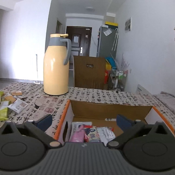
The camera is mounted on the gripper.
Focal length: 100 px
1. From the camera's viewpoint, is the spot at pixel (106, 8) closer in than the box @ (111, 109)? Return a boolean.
False
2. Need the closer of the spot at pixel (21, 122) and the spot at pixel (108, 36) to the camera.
spot at pixel (21, 122)
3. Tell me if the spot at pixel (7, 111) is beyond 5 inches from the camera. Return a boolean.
True
